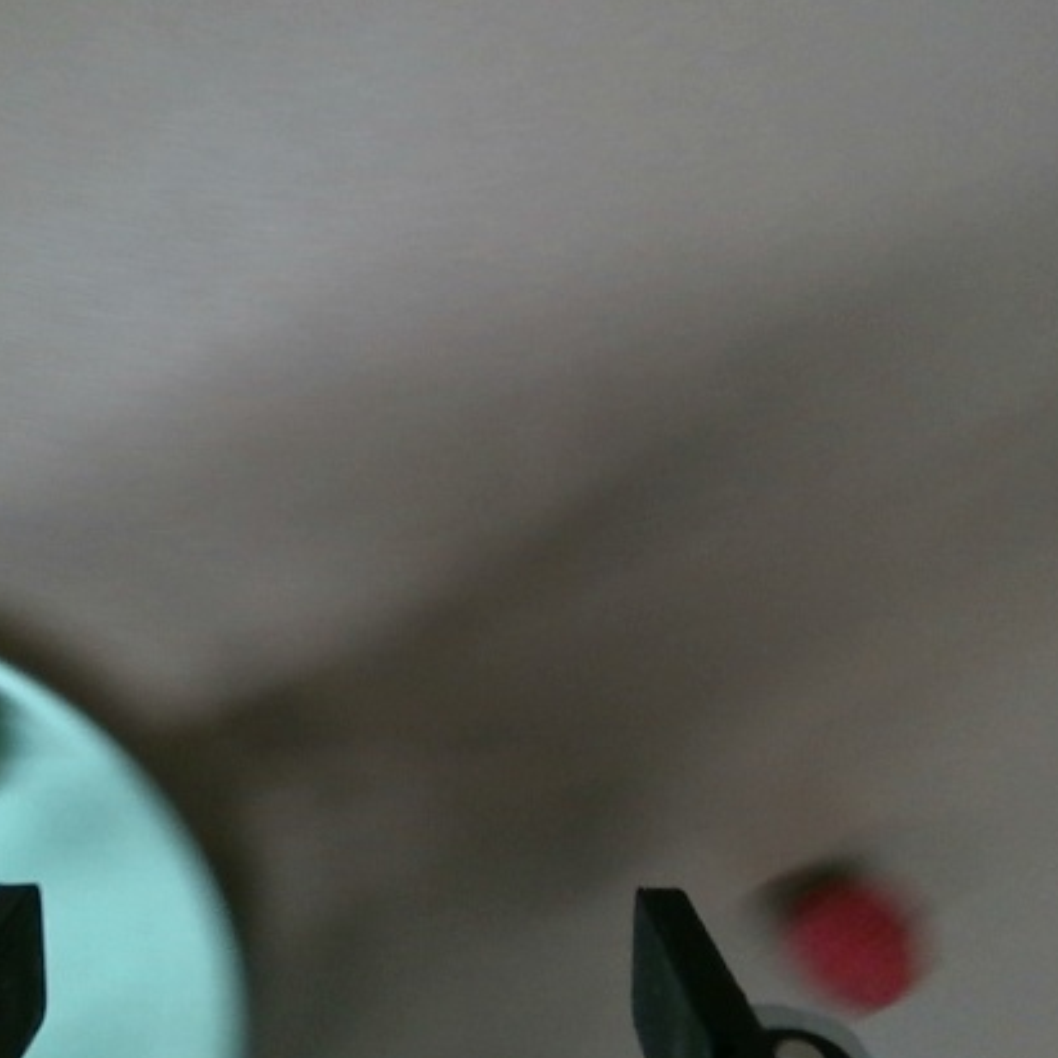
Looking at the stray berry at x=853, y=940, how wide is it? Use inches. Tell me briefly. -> About 1.3 inches, judging by the image.
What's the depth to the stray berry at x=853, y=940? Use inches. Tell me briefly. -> 9.5 inches.
